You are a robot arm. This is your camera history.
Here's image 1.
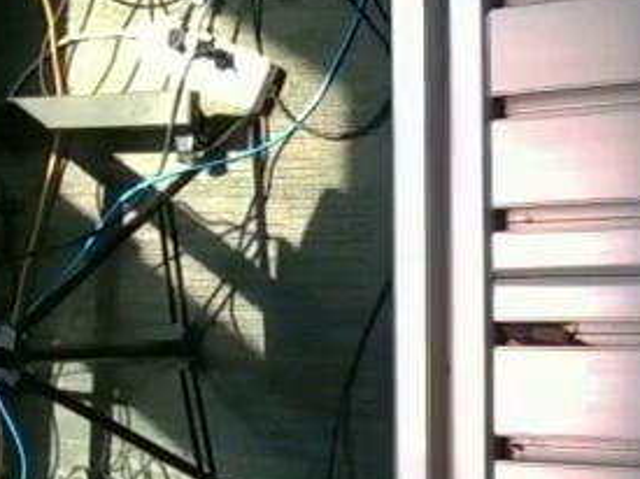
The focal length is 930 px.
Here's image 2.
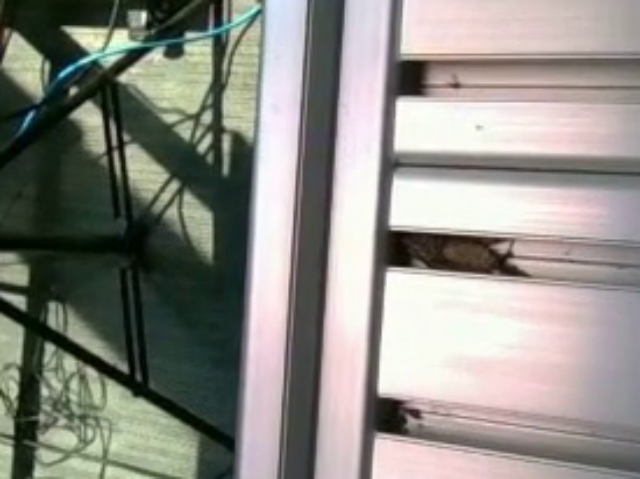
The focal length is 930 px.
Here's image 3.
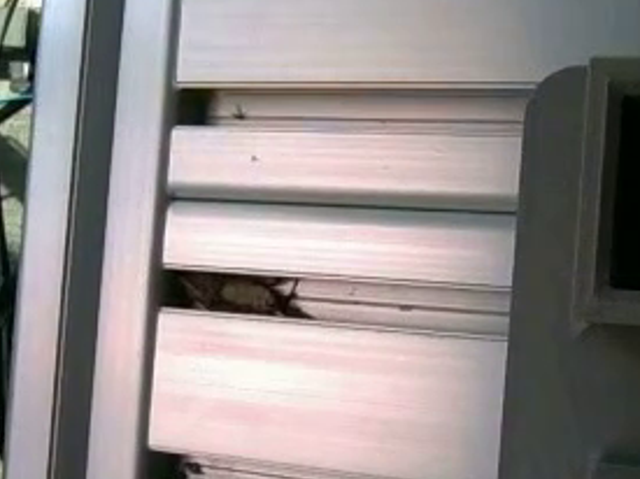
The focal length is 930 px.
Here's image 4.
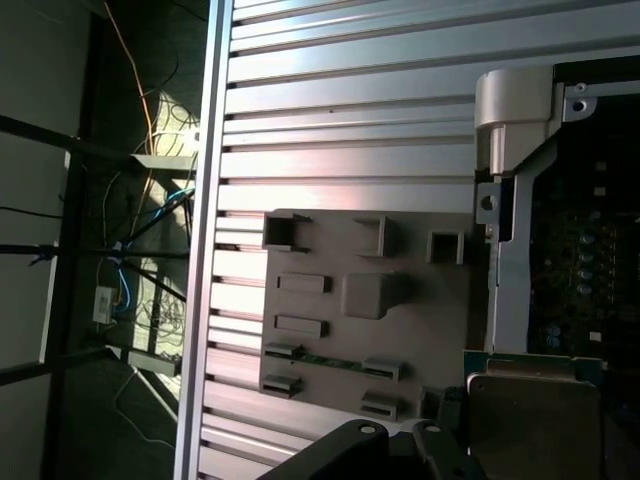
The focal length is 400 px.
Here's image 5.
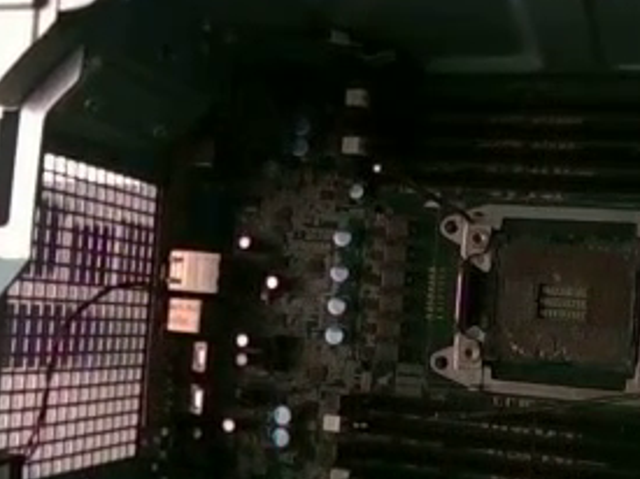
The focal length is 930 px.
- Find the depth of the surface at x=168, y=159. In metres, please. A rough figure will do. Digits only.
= 0.4
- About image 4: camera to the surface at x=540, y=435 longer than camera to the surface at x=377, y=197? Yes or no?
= no
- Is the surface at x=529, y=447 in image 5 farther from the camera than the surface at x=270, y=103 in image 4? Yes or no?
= no
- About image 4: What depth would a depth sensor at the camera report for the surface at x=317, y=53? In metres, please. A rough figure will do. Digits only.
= 0.4
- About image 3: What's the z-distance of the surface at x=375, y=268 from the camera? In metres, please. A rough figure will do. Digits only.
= 0.2
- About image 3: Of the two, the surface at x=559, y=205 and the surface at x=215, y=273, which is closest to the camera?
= surface at x=559, y=205
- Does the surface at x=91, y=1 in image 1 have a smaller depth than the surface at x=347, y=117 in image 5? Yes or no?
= no
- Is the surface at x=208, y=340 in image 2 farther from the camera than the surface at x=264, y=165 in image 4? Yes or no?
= yes
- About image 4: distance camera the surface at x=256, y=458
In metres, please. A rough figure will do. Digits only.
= 0.4
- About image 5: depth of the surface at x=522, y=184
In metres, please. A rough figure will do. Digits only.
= 0.4
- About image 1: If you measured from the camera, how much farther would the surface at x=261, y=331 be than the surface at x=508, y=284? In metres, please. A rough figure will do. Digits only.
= 1.0
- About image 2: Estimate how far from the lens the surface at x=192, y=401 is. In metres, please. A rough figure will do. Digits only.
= 1.0
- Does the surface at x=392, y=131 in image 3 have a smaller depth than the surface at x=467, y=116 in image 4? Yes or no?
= yes
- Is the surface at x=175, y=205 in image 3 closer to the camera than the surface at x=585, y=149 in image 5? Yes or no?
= yes
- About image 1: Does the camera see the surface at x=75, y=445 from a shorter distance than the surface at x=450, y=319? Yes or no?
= no
